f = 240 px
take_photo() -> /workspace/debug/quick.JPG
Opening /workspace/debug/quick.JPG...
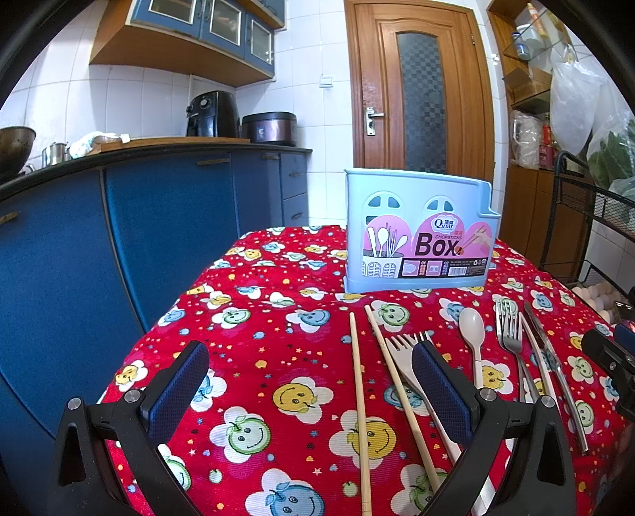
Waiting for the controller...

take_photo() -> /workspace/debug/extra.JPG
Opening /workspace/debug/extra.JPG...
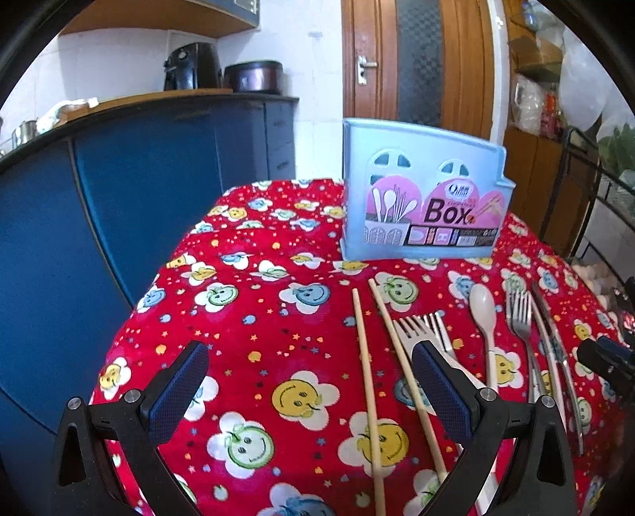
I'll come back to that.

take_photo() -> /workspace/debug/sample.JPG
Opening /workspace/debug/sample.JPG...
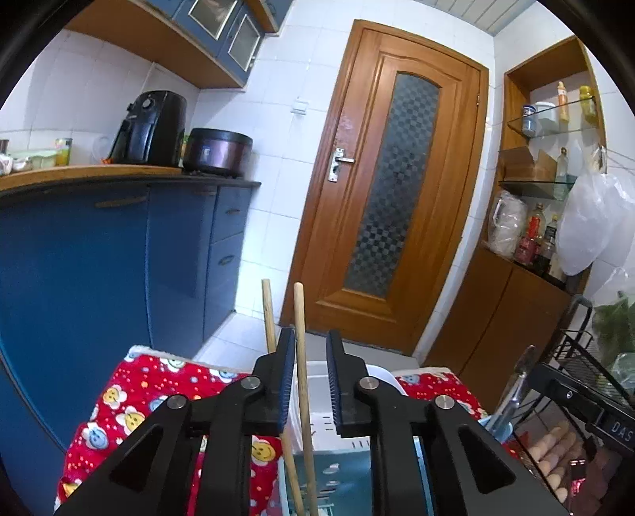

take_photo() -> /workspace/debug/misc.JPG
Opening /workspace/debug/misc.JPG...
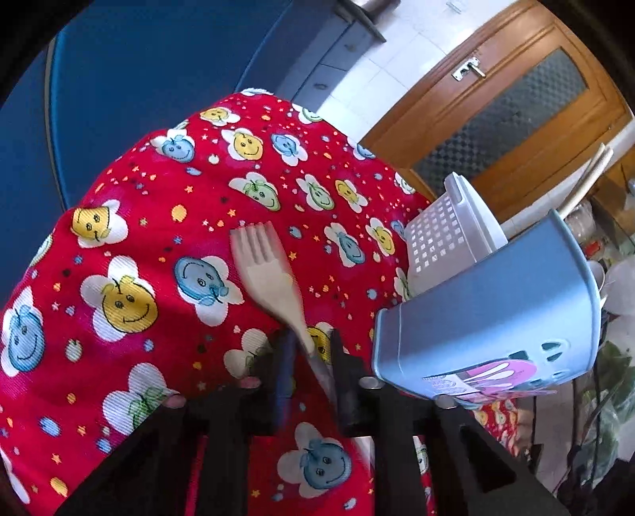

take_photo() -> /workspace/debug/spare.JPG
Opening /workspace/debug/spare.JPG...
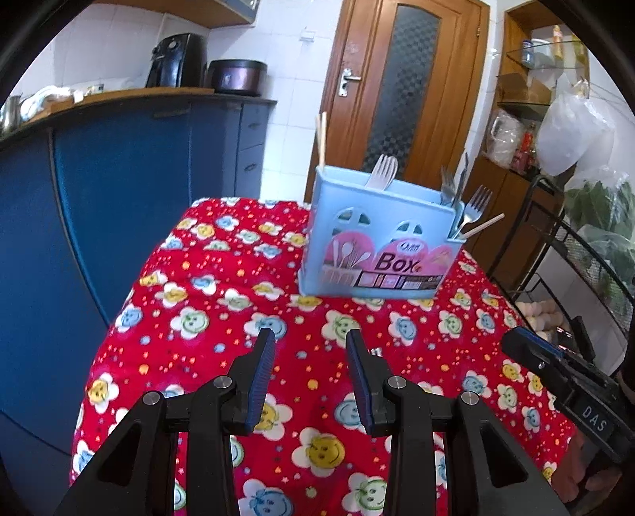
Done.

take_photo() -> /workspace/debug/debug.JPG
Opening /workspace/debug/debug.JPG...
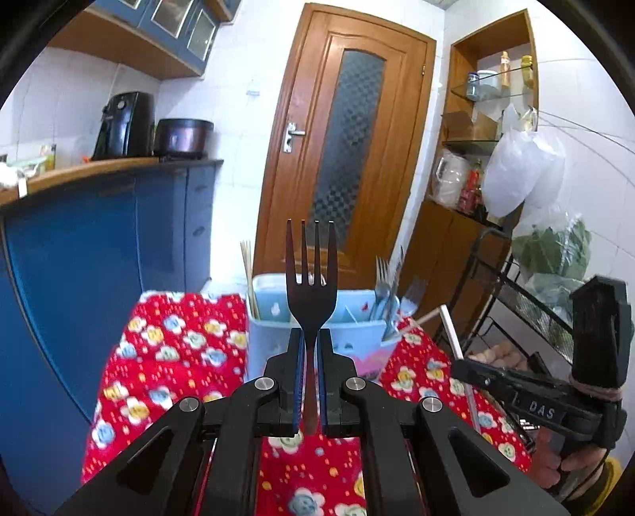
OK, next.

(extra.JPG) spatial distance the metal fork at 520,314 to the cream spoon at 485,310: 2 in
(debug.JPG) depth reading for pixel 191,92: 41 in
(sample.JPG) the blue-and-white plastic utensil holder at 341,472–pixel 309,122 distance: 52 in
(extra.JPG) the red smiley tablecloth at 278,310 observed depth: 7 in
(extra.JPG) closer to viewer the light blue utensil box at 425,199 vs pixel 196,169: The light blue utensil box at 425,199
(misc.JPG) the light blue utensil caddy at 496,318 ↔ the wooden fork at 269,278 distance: 5 in
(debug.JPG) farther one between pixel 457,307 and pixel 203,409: Pixel 457,307
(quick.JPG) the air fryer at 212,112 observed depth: 32 in
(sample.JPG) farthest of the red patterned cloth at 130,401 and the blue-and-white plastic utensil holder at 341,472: The red patterned cloth
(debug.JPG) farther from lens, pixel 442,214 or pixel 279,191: Pixel 279,191
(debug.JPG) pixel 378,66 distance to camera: 41 in
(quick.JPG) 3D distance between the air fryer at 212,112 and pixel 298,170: 24 in
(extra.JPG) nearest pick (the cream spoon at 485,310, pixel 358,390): Pixel 358,390
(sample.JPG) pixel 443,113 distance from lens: 39 in
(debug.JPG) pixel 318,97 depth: 44 in
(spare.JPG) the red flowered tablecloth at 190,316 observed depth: 9 in
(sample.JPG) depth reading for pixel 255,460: 8 in
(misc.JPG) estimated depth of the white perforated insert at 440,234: 8 in
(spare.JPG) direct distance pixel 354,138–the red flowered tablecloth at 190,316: 53 in
